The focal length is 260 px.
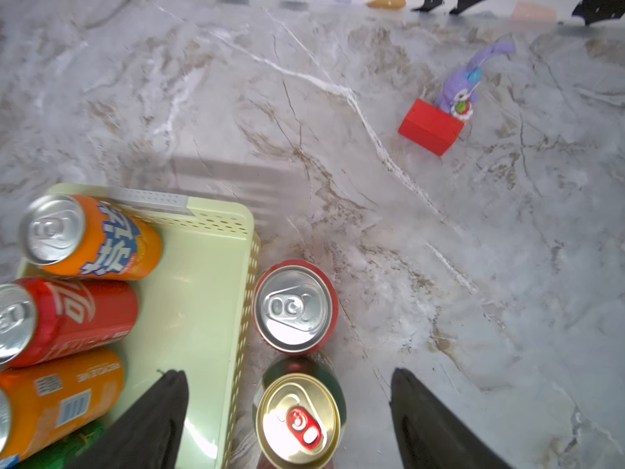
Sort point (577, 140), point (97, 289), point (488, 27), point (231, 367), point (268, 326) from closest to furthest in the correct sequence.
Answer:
point (268, 326) → point (231, 367) → point (97, 289) → point (577, 140) → point (488, 27)

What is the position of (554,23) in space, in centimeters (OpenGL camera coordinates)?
(31.6, 25.9, -37.6)

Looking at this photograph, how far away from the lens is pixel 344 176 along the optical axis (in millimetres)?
323

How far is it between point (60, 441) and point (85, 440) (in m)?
0.022

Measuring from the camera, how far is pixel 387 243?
0.308 m

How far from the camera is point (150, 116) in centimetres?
33.8

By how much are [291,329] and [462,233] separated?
0.231 m

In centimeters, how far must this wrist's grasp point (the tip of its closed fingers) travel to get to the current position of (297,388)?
8.9

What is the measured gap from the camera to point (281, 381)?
0.174m

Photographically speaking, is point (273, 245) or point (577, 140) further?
point (577, 140)

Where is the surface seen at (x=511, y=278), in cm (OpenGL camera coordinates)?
(21.1, -4.4, -30.2)

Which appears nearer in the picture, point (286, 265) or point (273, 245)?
point (286, 265)

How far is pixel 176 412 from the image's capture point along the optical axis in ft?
0.292

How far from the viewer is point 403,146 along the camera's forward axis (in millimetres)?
331

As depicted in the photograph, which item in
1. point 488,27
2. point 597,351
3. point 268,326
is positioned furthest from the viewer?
point 488,27

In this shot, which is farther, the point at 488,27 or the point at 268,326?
the point at 488,27

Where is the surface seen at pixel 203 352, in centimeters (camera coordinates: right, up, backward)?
(-12.1, -12.1, -28.0)

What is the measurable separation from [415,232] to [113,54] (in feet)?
1.555

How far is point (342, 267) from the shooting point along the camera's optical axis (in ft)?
0.991

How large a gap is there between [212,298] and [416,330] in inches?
8.85

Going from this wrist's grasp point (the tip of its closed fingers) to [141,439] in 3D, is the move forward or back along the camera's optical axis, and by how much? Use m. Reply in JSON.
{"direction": "back", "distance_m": 0.026}

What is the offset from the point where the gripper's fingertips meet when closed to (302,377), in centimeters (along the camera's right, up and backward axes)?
(0.1, -3.8, -7.9)

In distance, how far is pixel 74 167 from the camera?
323 mm

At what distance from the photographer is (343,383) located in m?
0.279

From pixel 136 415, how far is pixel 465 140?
15.02 inches

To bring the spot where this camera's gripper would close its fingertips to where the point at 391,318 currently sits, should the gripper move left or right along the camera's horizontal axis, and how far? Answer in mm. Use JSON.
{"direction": "right", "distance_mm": 91}
